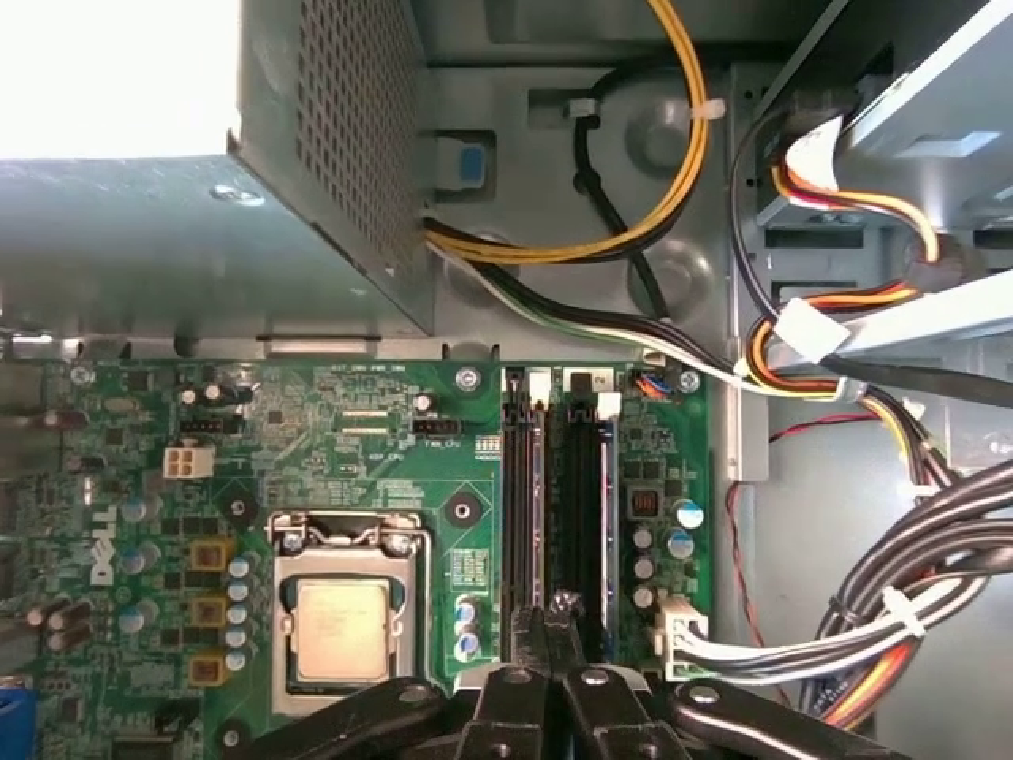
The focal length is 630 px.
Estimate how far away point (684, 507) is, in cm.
19.6
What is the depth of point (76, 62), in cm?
6.9
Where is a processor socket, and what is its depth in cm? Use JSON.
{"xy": [341, 626], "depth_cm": 19.9}
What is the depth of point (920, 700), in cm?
21.7
